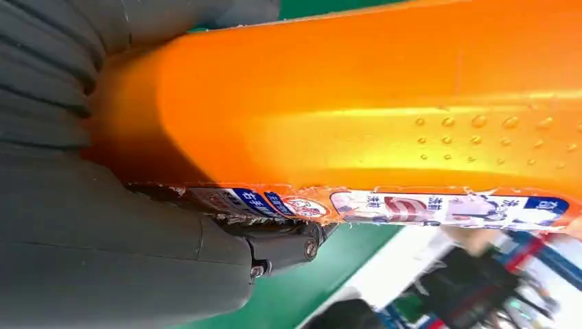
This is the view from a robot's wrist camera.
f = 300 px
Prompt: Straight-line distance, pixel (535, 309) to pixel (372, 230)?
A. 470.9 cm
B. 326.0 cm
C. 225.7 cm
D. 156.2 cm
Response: B.

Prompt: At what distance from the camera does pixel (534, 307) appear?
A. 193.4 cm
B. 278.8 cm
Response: B.

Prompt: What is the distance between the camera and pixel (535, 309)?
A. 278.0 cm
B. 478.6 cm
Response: A.

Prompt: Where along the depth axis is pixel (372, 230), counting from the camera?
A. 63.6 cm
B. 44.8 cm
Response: A.

